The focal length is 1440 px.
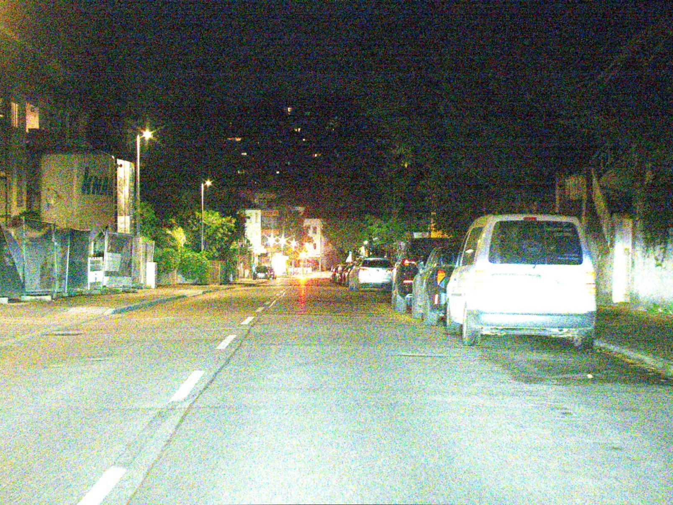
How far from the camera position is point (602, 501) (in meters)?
8.03

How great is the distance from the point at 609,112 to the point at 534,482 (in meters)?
18.4

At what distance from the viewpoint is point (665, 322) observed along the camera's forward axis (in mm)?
22788

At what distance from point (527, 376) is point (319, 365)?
2.33 m

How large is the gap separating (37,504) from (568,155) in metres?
30.4

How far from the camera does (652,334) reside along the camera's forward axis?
19988 millimetres

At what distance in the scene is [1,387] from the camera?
539 inches

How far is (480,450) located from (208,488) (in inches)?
86.7

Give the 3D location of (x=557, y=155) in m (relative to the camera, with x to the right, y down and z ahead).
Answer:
(6.04, -2.65, 39.49)

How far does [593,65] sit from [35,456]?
2029cm

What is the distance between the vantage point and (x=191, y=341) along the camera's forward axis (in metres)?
19.3

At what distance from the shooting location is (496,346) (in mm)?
19024

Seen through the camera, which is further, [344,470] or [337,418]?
[337,418]

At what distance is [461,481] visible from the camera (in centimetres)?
861

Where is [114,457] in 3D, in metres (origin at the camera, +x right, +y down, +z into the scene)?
(-1.45, 1.33, 9.41)

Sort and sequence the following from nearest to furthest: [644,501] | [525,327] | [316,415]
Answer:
[644,501]
[316,415]
[525,327]

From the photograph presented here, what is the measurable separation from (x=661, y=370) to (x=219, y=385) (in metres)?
5.31

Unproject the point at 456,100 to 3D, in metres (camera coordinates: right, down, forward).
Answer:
(3.53, -4.46, 42.52)

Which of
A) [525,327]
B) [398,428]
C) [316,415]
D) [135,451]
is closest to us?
[135,451]

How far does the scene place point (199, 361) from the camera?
52.7 feet

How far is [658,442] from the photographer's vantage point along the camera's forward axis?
402 inches

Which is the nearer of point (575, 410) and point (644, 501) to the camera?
point (644, 501)

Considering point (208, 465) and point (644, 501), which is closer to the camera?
point (644, 501)
